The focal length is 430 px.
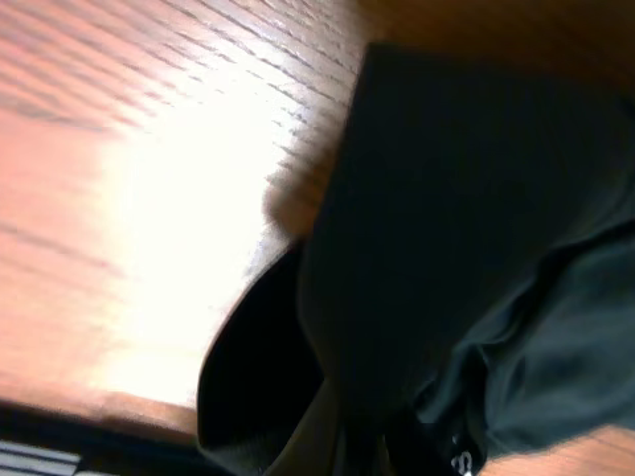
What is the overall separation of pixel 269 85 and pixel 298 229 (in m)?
0.063

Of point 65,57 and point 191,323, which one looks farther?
point 191,323

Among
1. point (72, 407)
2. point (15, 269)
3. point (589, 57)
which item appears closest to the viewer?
point (589, 57)

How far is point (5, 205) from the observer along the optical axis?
0.623 ft

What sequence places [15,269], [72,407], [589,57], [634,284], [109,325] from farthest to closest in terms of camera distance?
[72,407], [109,325], [15,269], [634,284], [589,57]

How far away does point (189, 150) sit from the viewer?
171 mm

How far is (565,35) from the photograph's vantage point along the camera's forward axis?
13.8 cm

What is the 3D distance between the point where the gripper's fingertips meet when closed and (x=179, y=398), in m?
0.204

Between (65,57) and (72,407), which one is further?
(72,407)

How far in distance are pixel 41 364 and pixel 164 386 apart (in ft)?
0.215

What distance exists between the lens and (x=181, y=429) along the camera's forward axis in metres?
0.287

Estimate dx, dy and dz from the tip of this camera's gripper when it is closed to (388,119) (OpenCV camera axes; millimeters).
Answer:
(17, -76, 56)

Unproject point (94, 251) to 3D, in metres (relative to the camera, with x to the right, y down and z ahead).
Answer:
(-0.099, 0.006, 0.202)

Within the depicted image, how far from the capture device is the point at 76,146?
0.172 metres

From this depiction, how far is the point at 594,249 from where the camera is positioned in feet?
0.546

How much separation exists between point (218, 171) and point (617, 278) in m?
0.170

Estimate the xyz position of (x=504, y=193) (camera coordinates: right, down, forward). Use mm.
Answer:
(71, -17, 157)

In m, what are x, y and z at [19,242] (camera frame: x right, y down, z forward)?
(-0.130, 0.002, 0.201)

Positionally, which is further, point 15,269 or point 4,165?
point 15,269

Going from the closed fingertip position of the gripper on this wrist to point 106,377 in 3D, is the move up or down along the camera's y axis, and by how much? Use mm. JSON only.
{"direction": "down", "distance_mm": 46}

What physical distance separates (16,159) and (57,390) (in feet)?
0.501

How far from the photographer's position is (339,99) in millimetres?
156

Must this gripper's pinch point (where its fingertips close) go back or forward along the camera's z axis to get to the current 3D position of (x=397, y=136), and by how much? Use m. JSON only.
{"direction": "forward", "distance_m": 0.058}

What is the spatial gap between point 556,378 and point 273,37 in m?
0.192

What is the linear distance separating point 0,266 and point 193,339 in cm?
9.2

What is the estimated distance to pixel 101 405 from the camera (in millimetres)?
272

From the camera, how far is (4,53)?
15.4 centimetres
